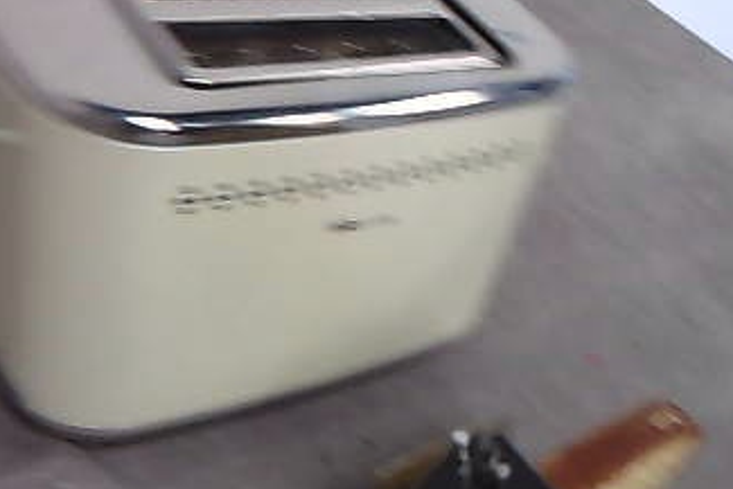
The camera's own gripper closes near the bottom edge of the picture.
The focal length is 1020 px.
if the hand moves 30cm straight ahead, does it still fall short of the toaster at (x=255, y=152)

No

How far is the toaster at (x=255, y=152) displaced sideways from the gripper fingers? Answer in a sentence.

The side-to-side move that centers the gripper on the toaster at (x=255, y=152) is 8.1cm left.

